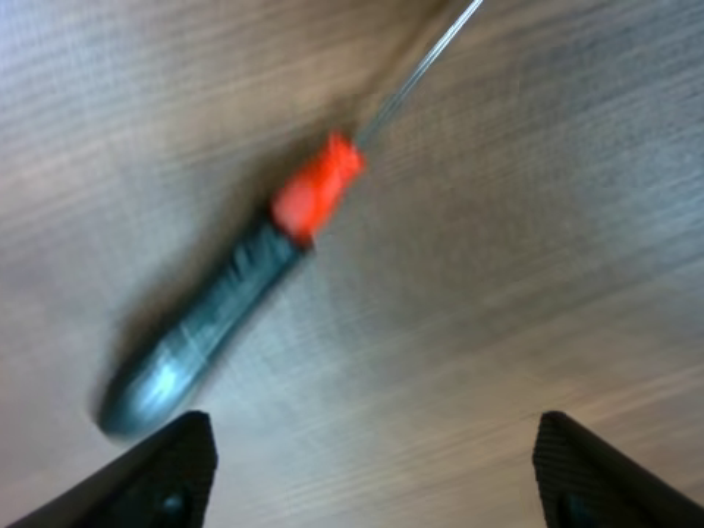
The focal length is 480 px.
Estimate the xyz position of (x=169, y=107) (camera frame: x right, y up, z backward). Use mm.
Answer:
(-39, 34, -104)

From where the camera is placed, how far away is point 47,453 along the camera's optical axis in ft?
0.49

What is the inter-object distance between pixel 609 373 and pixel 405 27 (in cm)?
14.4

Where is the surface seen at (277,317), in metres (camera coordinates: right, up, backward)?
(-0.021, -0.015, -0.137)

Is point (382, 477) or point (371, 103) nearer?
point (371, 103)

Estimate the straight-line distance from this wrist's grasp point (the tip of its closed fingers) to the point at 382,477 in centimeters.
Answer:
10.1

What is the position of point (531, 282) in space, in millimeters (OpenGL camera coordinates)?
(55, -6, -144)

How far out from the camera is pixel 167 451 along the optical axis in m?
0.08

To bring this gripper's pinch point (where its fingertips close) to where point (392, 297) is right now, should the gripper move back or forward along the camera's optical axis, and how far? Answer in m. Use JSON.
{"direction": "forward", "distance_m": 0.044}

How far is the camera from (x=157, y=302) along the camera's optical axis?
0.13 metres

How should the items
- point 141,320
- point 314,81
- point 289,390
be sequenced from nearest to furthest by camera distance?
point 314,81 → point 141,320 → point 289,390

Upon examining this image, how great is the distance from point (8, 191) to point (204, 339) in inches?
2.14

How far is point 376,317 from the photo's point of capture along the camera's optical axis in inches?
5.60

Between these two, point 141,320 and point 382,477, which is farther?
point 382,477

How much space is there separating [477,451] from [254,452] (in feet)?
0.28

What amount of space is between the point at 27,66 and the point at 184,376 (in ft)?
0.26

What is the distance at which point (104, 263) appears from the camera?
0.12 meters

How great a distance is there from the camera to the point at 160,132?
10.7cm

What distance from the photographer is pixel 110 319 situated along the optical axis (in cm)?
12.9

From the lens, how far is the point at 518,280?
143mm

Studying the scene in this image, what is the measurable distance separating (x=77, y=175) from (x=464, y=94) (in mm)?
90

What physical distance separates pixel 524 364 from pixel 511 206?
2.50 inches

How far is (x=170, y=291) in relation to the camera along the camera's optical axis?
0.13 m

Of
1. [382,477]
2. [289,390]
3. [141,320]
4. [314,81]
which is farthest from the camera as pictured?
[382,477]

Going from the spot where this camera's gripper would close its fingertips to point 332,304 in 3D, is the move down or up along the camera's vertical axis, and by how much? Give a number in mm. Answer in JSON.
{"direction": "up", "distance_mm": 23}

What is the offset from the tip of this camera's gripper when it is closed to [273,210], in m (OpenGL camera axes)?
(-0.023, 0.047, -0.018)

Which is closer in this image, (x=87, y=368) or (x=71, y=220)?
(x=71, y=220)
